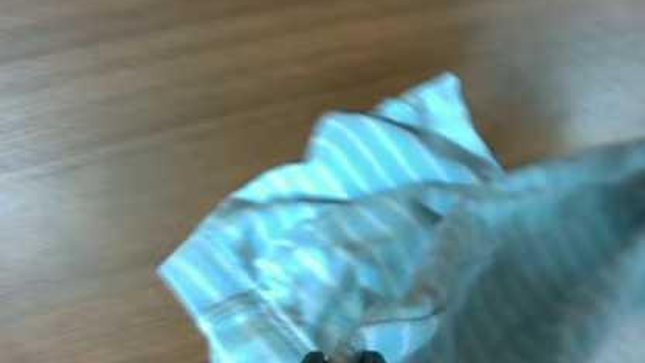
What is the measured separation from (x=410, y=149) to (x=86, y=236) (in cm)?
15.3

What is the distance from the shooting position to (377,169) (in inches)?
9.14

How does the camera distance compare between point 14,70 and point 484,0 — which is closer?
point 14,70

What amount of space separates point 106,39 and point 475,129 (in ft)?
0.576

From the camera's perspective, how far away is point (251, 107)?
235 millimetres

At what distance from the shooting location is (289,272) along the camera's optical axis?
0.222 metres

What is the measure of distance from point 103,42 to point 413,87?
0.462 feet

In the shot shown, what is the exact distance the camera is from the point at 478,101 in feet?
0.815

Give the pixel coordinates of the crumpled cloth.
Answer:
(380, 244)

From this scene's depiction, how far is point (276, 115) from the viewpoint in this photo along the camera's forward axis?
0.236 m

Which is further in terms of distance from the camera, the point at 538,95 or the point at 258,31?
the point at 538,95

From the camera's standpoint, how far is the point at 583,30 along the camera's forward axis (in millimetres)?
252

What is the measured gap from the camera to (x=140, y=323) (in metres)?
0.238

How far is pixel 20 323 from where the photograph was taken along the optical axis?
0.231 m

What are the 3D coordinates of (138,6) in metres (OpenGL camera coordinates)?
(-0.079, 0.076, -0.225)

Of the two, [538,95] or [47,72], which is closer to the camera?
[47,72]

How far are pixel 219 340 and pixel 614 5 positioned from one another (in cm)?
25.8

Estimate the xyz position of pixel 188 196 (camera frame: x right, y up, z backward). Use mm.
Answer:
(-61, -7, -235)
